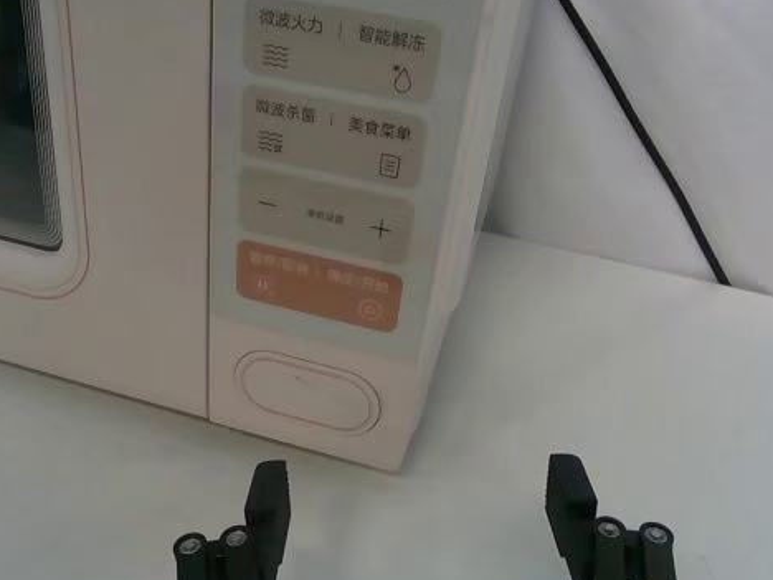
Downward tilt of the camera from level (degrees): 28 degrees
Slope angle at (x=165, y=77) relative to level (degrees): 89 degrees
